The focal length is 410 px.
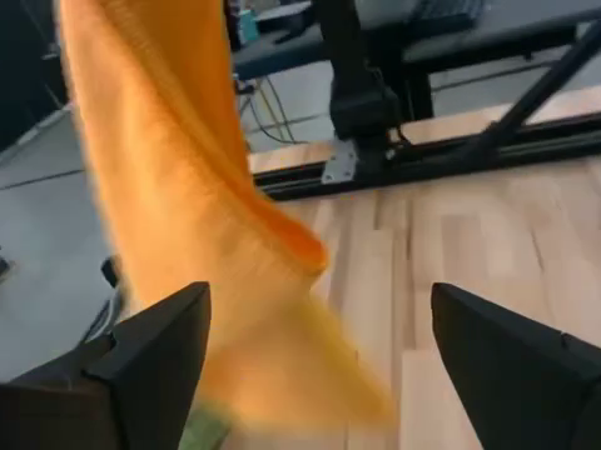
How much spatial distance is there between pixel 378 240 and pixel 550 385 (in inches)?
18.35

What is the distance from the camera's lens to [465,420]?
333 millimetres

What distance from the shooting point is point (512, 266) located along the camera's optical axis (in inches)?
17.03

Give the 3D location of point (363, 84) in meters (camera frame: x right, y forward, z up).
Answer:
(0.080, 0.518, 0.178)

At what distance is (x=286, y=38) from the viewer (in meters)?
0.910

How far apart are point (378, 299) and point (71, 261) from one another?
8.562 feet

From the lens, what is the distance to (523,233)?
0.461 m

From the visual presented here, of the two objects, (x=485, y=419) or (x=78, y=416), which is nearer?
(x=78, y=416)

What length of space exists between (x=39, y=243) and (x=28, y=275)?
37.5cm

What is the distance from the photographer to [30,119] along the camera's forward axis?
185.31 inches

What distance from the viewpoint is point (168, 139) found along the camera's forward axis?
14.2 centimetres

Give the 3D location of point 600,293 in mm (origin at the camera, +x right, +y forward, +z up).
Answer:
(276, 381, -63)

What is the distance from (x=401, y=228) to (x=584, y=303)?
0.213 meters

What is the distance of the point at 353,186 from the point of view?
629 mm

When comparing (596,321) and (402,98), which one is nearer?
(596,321)

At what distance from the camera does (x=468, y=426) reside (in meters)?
0.328

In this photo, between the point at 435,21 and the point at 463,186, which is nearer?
the point at 463,186
